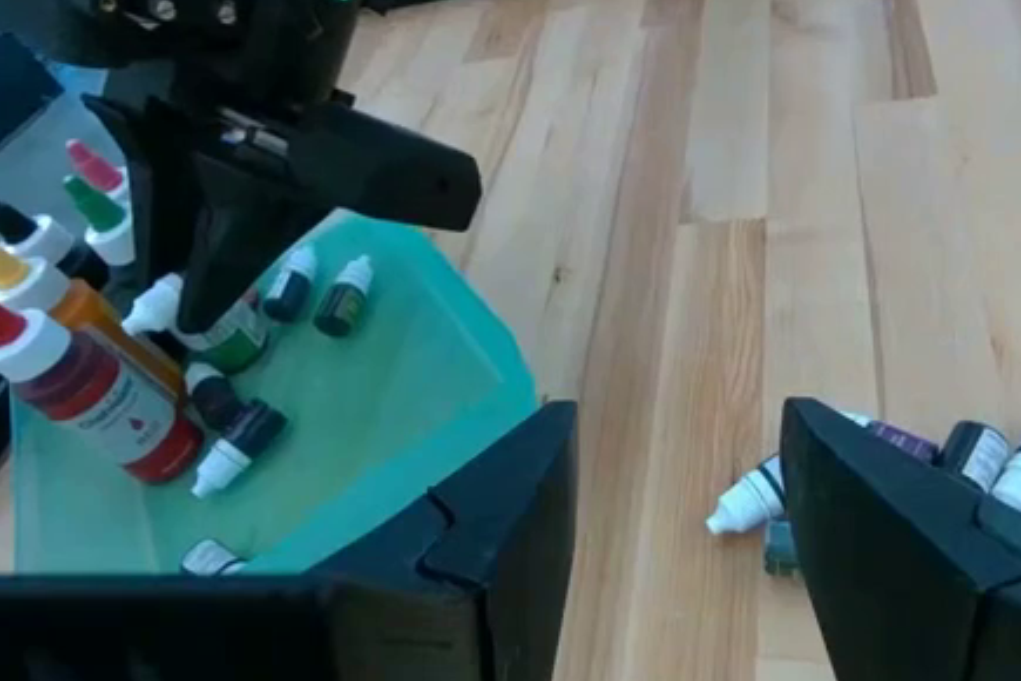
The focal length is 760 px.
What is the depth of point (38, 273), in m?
0.324
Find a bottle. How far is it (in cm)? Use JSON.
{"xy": [76, 381], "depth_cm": 30.8}
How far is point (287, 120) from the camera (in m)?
0.257
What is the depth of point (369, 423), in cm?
34.6
